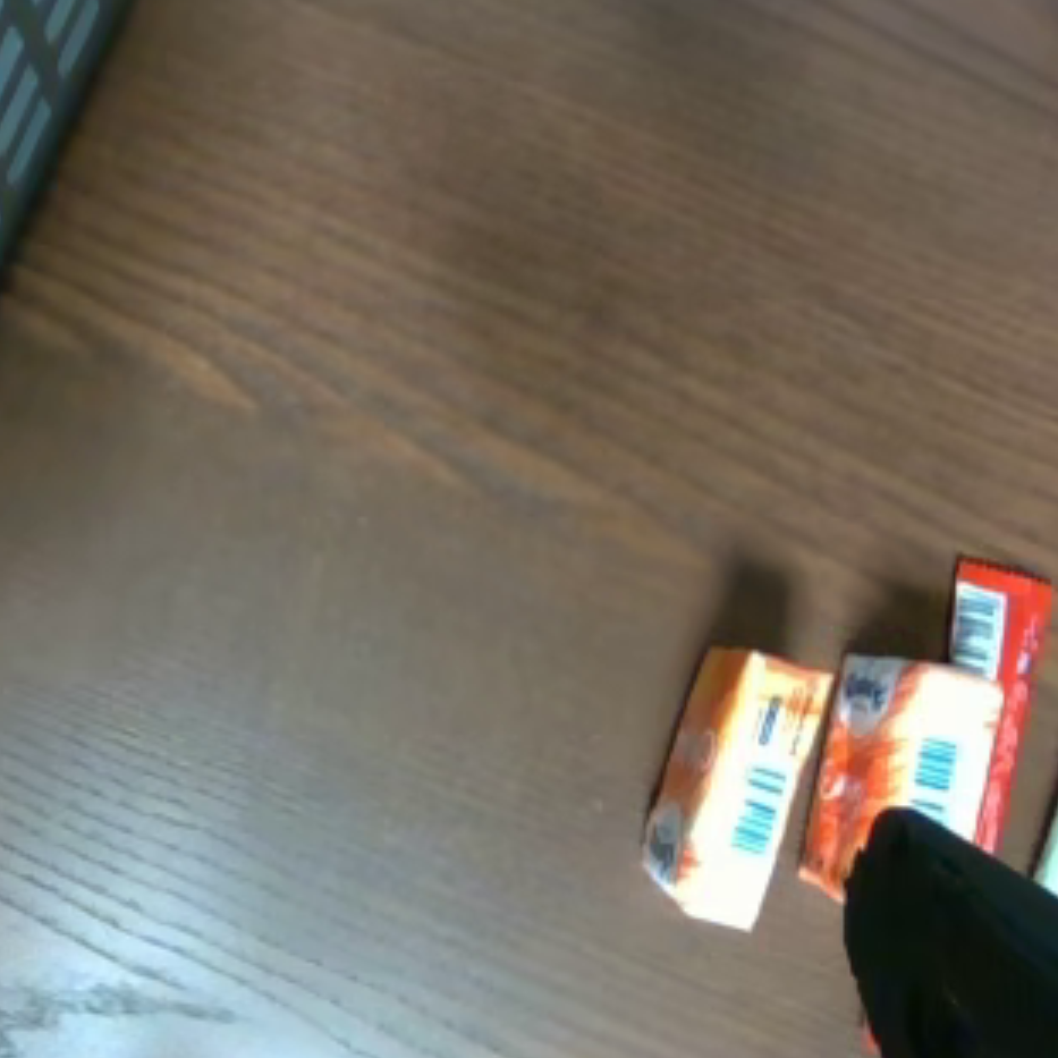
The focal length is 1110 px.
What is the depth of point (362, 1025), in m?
0.347
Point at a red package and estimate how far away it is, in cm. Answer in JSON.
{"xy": [1001, 597], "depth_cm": 36.0}
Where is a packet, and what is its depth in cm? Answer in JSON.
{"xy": [760, 699], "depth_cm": 30.8}
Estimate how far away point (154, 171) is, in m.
0.377
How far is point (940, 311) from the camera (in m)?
0.376
